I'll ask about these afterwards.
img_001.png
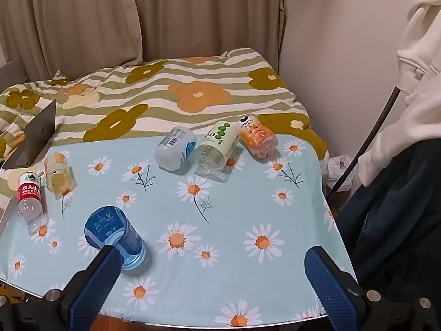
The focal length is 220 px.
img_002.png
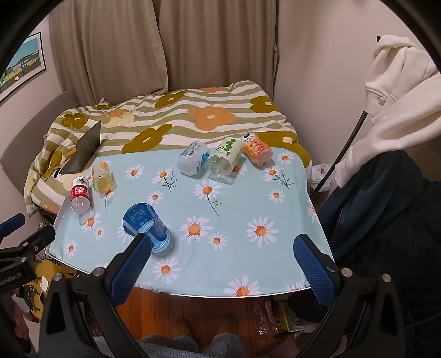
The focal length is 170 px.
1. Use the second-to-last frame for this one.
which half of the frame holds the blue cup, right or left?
left
